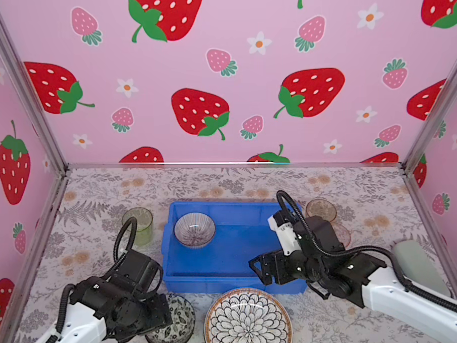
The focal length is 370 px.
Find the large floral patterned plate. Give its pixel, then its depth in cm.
(248, 332), 86.6 cm
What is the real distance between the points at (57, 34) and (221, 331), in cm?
85.3
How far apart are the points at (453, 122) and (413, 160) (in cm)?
19.8
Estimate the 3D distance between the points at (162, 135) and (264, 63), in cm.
39.4
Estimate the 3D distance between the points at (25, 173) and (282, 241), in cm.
77.6
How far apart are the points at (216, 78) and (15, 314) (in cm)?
83.3
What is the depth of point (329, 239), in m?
0.647
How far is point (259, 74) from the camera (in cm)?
102.3
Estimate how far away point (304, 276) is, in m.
0.714
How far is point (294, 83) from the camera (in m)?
1.047
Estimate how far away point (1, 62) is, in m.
0.940
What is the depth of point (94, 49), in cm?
95.8
